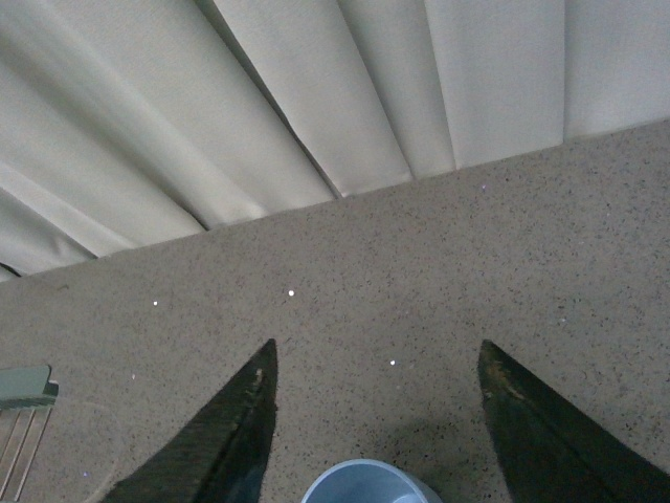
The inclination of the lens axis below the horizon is 52°.
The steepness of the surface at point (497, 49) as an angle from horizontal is 85°.
